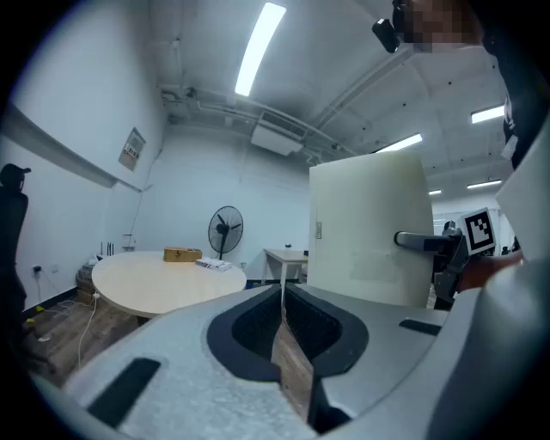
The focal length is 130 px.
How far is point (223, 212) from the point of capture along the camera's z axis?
1983 millimetres

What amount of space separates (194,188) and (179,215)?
0.57 m

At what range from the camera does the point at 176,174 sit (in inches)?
79.32

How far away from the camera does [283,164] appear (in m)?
2.94

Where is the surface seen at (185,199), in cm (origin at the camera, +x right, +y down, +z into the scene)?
(-171.6, -37.5, 208.0)

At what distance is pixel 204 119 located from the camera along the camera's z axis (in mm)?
2122

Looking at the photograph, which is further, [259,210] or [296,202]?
[296,202]

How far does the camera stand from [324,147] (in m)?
2.70

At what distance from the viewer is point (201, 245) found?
216.3 cm

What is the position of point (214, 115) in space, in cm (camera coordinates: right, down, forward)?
(-137.2, -225.1, 217.3)

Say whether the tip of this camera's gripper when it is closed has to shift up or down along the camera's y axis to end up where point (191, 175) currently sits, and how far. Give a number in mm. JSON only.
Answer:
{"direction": "up", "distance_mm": 902}

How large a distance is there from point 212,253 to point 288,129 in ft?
8.79

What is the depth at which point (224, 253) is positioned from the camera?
2110 mm

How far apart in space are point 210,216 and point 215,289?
1964 millimetres

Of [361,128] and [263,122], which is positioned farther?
[361,128]

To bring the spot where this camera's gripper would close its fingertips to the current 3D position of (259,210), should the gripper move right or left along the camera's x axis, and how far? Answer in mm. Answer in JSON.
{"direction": "left", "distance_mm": 405}

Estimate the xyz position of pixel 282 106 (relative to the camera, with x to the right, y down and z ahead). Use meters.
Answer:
(0.075, -2.138, 1.989)

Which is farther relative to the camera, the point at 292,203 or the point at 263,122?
the point at 292,203

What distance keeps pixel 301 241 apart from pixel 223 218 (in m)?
1.83

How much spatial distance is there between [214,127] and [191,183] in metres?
1.27

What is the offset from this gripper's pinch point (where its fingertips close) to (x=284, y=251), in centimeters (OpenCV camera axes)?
(12.6, 58.3, 247.8)

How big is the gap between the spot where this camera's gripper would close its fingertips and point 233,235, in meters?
2.33

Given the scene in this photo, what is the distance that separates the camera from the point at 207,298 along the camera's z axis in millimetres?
481

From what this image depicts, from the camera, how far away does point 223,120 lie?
2.27 metres

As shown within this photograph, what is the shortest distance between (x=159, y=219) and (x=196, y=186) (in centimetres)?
91.7
